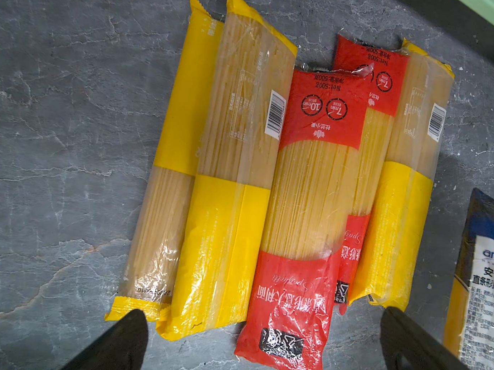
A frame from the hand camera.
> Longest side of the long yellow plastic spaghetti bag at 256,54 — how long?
25.4 centimeters
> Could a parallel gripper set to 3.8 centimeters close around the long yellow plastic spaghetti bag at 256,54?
no
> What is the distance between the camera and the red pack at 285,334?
22.5 centimeters
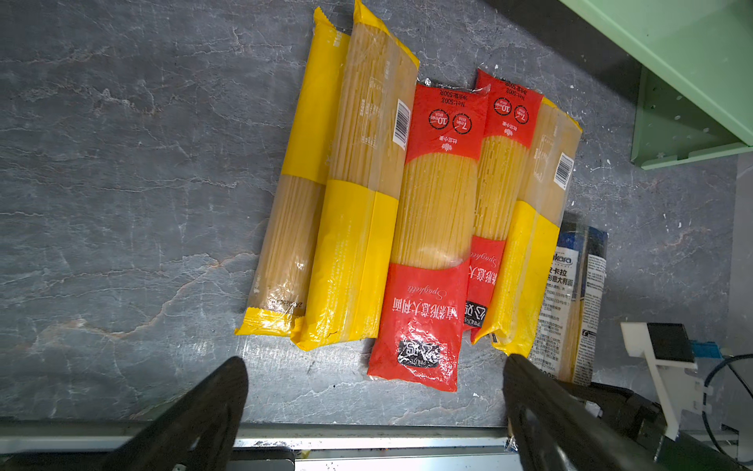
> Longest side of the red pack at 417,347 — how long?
27.1 centimeters
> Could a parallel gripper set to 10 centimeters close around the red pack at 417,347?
yes
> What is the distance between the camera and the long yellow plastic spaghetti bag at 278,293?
21.2 centimeters
